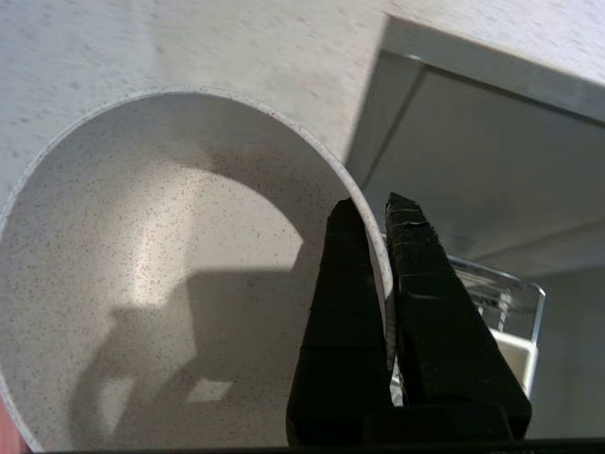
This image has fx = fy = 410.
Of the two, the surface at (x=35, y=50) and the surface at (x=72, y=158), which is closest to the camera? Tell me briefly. The surface at (x=72, y=158).
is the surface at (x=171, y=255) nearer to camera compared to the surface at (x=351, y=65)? yes
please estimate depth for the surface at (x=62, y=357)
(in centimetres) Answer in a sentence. That's 14.7 cm.
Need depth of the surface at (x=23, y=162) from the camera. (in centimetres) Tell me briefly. 25.8 cm, roughly.
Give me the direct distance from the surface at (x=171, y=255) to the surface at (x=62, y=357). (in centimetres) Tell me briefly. Approximately 5.0 cm.
